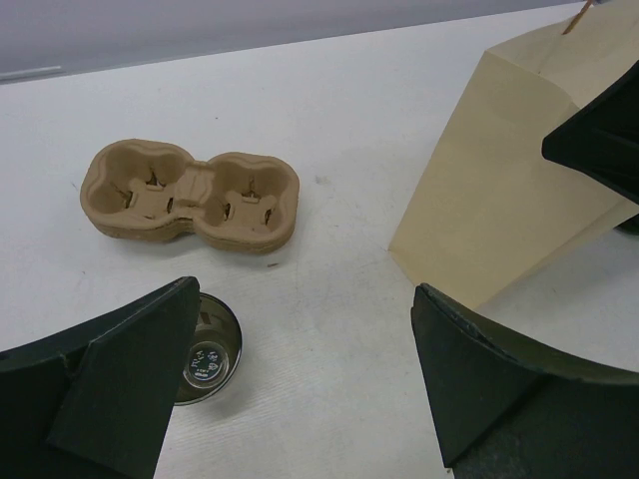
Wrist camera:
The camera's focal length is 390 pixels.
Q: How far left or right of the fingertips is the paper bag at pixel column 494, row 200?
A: 12.8 centimeters right
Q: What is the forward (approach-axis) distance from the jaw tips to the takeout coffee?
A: 8.2 centimeters
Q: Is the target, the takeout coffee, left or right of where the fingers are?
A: left
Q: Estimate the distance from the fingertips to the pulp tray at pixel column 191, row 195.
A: 28.2 centimeters
